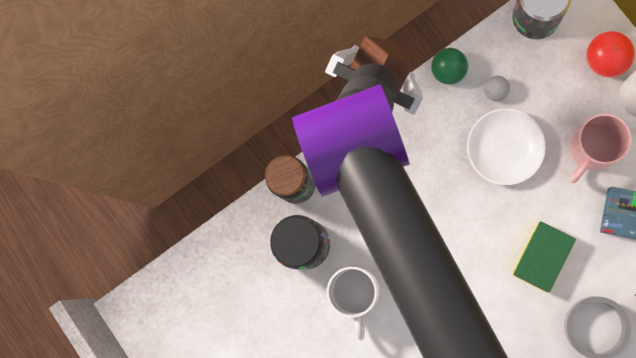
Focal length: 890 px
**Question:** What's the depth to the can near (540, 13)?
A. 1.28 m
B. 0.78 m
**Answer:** A. 1.28 m

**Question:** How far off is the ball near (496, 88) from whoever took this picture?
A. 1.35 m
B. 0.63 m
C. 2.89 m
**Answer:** A. 1.35 m

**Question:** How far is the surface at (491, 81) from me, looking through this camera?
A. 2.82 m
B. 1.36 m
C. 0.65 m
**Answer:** B. 1.36 m

